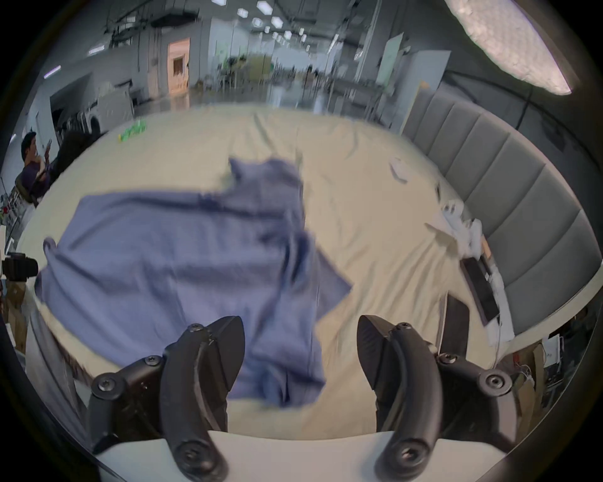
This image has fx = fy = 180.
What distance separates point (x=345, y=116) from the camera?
About 288.5 cm

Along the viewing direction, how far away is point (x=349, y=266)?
About 25.8 cm

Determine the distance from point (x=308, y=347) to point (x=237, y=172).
About 31.3 cm

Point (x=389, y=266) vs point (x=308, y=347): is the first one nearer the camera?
No

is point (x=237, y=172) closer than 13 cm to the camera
No

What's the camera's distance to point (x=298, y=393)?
About 14.3 cm

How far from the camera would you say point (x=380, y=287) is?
About 24.3 cm

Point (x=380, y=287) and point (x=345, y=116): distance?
About 373.2 cm

